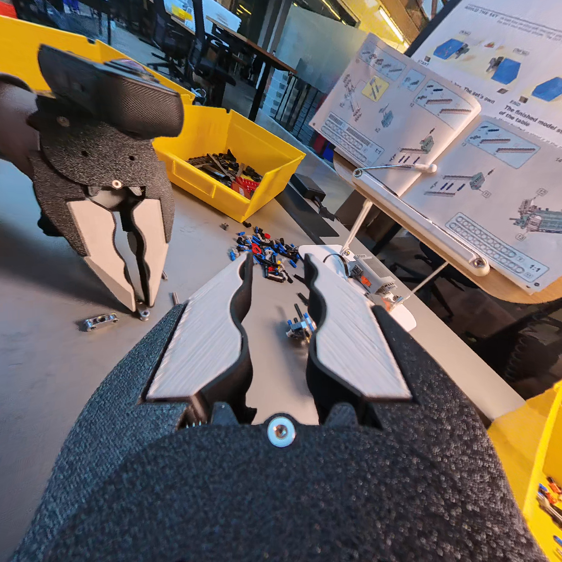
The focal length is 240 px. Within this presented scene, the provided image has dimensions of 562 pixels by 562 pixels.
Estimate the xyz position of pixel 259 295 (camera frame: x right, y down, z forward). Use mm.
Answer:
(-29, 19, 317)

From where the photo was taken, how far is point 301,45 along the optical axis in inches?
180.06

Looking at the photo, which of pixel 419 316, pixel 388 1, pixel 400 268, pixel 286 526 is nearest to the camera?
pixel 286 526

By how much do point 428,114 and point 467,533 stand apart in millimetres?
386

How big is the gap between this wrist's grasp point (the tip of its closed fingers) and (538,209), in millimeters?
301

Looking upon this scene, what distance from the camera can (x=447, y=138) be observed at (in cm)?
28.9

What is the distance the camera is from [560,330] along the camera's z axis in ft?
5.657

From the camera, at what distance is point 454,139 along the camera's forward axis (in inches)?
11.50

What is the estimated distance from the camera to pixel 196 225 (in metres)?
0.367

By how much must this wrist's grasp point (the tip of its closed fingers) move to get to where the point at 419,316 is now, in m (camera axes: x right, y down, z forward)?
(0.273, 0.084, 0.314)

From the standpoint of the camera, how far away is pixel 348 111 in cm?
33.4

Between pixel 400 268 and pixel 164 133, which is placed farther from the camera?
pixel 400 268

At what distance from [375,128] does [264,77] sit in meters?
3.353

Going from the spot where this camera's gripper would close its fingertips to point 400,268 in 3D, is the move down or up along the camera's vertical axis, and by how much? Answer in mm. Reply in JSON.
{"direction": "up", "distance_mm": 107}

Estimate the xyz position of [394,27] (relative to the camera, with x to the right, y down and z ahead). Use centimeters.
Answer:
(216.2, -483.6, 450.6)

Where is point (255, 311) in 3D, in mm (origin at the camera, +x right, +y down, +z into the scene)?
(-32, 38, 294)

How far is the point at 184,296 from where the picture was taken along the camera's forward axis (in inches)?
10.46

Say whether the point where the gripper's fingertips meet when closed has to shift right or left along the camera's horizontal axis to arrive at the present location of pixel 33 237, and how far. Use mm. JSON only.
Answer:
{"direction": "left", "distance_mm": 249}

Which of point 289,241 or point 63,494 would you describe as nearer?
point 63,494

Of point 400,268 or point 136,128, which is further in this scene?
point 400,268

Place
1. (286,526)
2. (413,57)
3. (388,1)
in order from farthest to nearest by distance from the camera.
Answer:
(388,1)
(413,57)
(286,526)

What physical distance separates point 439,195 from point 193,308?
13.03 inches

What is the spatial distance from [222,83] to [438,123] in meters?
3.680

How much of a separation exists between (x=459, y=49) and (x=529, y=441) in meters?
0.451

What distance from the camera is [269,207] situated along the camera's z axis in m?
0.523

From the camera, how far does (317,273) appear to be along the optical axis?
116mm

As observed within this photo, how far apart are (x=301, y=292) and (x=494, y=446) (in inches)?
11.02
